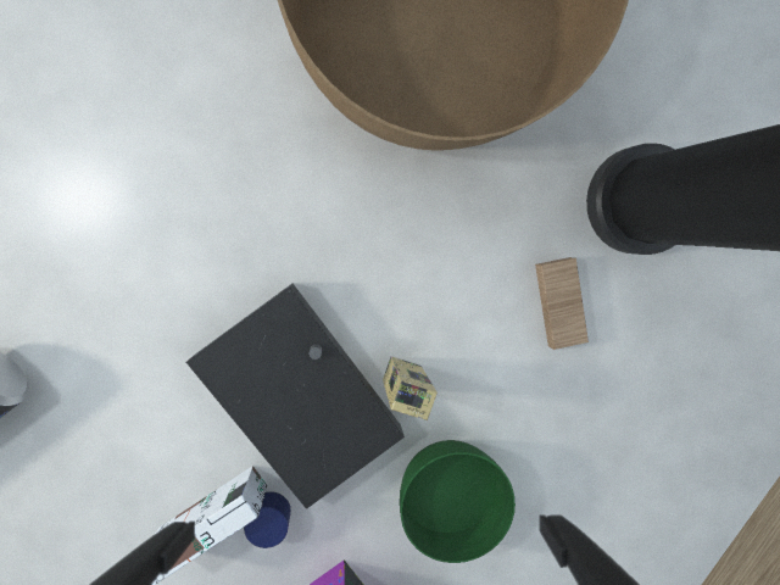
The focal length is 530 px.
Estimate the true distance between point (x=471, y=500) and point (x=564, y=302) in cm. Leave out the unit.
18.8
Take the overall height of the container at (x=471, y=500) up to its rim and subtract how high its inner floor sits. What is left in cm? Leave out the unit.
3.4
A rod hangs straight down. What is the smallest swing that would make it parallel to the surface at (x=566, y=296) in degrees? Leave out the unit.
90
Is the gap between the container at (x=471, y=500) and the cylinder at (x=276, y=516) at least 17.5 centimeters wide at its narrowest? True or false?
False
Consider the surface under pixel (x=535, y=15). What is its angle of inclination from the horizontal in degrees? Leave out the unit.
0
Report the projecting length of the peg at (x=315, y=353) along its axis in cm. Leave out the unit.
1.2
